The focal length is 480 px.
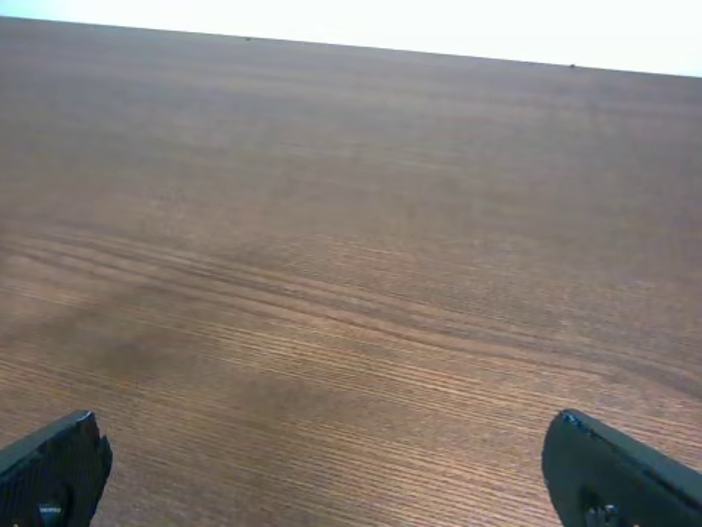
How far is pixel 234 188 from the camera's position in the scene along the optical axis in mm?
373

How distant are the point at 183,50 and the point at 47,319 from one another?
0.41m

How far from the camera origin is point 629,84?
517mm

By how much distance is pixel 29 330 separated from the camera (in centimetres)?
27.0

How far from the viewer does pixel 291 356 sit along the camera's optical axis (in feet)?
0.87

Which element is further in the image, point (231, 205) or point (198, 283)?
point (231, 205)

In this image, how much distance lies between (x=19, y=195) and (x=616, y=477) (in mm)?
425

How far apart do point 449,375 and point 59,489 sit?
211 millimetres

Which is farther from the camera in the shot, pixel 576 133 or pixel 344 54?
pixel 344 54

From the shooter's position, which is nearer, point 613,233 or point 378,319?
point 378,319

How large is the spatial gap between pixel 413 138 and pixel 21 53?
1.633 ft

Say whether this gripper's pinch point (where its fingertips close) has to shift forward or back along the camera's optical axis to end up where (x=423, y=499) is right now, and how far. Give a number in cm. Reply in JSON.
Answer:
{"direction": "forward", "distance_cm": 12.0}

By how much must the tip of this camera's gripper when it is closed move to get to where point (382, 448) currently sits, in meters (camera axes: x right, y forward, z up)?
(0.021, 0.135, -0.055)

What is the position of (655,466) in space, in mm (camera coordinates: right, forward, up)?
(43, 70, -29)

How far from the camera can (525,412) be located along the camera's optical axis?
24.7 centimetres

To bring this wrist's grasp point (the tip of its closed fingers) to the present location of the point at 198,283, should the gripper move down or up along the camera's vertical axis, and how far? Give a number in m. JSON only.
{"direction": "up", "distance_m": 0.022}

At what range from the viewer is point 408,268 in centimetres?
31.7

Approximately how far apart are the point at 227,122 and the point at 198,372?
0.27 meters

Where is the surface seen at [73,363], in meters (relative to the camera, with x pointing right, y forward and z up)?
(-0.155, 0.255, -0.056)

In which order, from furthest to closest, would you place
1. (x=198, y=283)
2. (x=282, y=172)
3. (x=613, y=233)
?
(x=282, y=172), (x=613, y=233), (x=198, y=283)

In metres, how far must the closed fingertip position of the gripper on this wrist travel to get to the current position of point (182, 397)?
0.17

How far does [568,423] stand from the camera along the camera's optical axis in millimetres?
90

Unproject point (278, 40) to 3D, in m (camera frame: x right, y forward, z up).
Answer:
(-0.092, 0.590, 0.281)

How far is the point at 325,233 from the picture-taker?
338mm

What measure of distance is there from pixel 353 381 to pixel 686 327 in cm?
20.1

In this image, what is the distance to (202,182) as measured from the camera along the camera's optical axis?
1.235 ft

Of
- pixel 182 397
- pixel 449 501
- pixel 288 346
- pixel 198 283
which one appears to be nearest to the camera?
pixel 449 501
